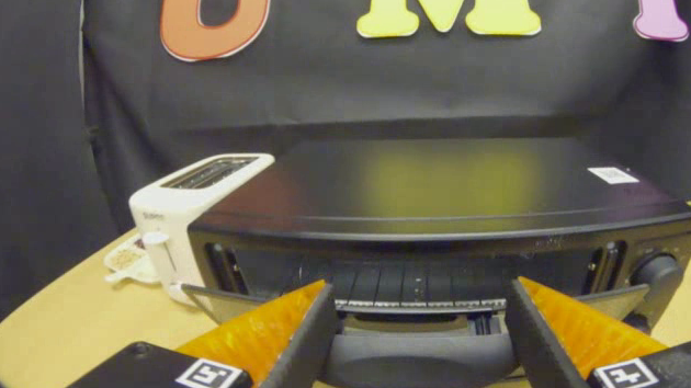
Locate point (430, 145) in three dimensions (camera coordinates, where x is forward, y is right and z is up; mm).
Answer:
(348, 84, 56)

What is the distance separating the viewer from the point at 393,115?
2.000ft

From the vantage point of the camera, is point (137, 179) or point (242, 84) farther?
point (137, 179)

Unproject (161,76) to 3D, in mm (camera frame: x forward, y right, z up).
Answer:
(689, -427, 278)

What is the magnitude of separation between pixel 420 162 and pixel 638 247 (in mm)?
183

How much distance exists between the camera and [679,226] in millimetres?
140

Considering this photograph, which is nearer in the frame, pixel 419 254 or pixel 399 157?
pixel 419 254

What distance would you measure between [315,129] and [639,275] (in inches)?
22.48

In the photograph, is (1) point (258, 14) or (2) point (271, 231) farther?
(1) point (258, 14)

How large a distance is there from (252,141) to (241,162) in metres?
0.197

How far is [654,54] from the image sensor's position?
1.542ft

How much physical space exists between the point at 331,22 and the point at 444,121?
30.1 centimetres

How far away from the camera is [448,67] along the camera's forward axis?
577mm

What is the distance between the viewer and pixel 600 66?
1.664ft

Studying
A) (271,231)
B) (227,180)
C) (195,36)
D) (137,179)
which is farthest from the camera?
(137,179)

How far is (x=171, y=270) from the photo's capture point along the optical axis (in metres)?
0.358

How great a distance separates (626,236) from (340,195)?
0.176m

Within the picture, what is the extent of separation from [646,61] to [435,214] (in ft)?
2.244

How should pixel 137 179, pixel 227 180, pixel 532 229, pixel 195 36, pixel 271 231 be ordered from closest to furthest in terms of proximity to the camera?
1. pixel 532 229
2. pixel 271 231
3. pixel 227 180
4. pixel 195 36
5. pixel 137 179

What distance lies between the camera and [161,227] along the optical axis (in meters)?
0.337

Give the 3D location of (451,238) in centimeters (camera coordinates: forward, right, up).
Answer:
(17.0, 5.1, -2.6)

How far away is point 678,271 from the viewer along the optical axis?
0.139 metres

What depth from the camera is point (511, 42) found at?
54.4 cm
